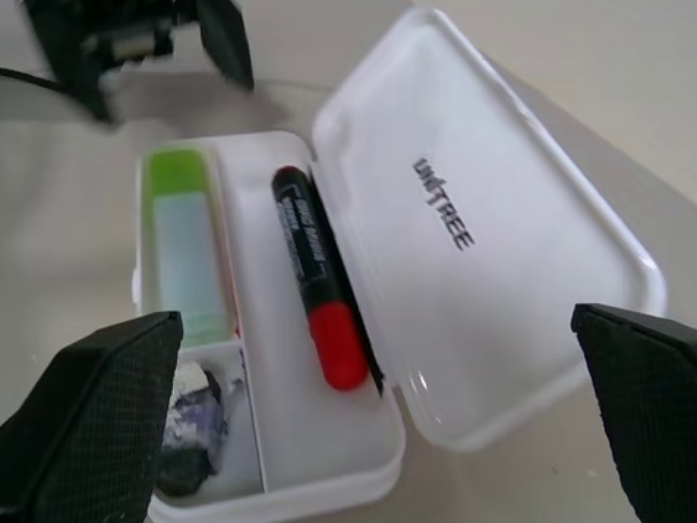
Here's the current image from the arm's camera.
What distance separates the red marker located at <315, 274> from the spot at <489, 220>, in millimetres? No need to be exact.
76 mm
